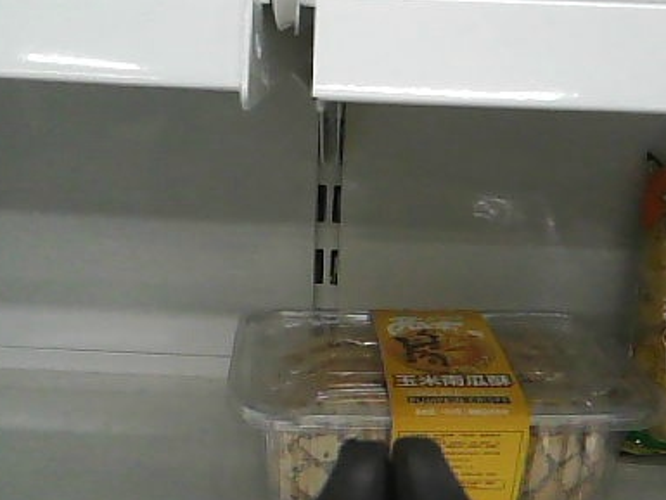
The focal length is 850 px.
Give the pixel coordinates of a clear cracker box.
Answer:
[433,412]

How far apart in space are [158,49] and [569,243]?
0.44 meters

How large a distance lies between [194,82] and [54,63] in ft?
0.13

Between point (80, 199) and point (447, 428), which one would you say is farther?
point (80, 199)

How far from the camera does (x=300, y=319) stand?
0.57 metres

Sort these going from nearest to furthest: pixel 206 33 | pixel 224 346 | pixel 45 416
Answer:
pixel 206 33 → pixel 45 416 → pixel 224 346

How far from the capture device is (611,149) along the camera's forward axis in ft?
1.99

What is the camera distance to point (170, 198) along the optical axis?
2.098 ft

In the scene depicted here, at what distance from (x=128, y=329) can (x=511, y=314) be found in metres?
0.30

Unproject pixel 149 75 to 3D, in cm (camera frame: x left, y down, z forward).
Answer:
(5.2, -5.0, 25.2)

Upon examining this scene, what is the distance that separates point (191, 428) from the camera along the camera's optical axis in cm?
60.1

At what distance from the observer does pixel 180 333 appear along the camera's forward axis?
672 millimetres

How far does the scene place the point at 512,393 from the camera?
0.46 metres

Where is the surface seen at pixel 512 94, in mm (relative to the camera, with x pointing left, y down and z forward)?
(-48, -41, 225)

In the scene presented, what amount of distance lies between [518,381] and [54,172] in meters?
0.37

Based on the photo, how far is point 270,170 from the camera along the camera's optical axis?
62.8 centimetres

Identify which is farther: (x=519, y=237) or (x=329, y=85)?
(x=519, y=237)

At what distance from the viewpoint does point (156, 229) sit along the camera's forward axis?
647 mm
